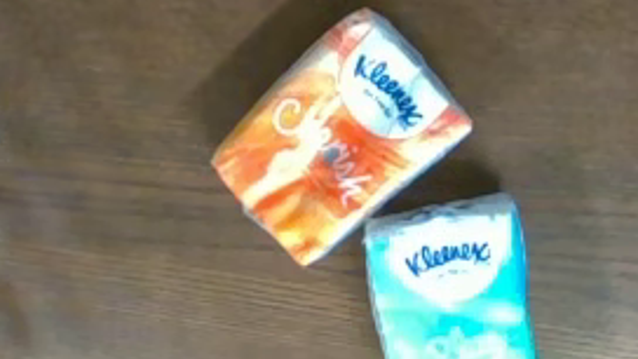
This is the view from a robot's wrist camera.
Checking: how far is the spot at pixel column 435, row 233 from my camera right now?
It's about 24.9 cm away.
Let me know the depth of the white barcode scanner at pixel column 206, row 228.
I can't find the white barcode scanner in this picture.
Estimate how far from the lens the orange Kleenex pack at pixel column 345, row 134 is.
I'd say 25.3 cm.
